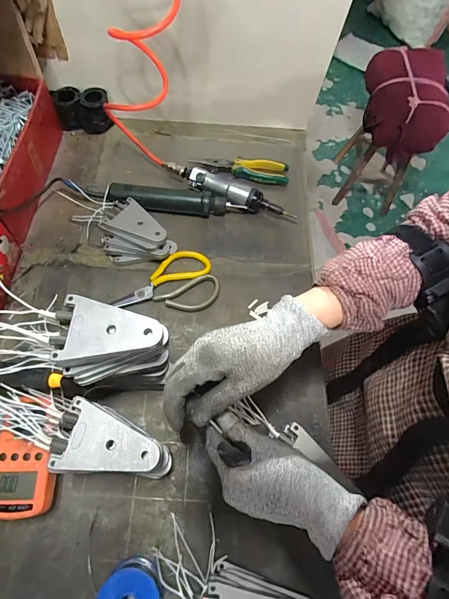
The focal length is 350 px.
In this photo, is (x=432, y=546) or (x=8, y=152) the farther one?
(x=8, y=152)

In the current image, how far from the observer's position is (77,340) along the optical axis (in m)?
0.33

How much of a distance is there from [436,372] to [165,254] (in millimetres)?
405

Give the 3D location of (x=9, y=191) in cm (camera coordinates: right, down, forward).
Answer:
(-34.3, -17.1, 53.7)

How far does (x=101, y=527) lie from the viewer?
16.62 inches

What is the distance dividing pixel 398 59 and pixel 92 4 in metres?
1.16

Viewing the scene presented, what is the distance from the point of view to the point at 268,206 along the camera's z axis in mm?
647

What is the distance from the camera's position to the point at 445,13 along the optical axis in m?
1.96

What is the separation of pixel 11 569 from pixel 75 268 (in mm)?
408

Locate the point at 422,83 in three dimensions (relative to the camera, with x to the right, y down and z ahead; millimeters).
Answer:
(685, -752, 1271)

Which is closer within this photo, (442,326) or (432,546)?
(432,546)

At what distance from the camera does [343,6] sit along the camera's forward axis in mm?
604

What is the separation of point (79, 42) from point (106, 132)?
15.2 centimetres

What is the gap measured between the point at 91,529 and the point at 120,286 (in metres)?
0.34

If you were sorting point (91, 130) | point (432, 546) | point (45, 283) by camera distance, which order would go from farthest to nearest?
point (91, 130) → point (45, 283) → point (432, 546)

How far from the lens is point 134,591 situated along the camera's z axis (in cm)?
35.6

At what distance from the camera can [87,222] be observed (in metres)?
0.61

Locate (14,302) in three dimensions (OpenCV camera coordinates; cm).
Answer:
(-33.0, 0.5, 52.9)

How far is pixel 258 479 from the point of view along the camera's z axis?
306mm

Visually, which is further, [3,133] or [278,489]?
[3,133]

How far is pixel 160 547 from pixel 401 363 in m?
0.37

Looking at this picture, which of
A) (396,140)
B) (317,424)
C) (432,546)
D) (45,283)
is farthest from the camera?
(396,140)

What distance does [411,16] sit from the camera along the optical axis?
2.00m
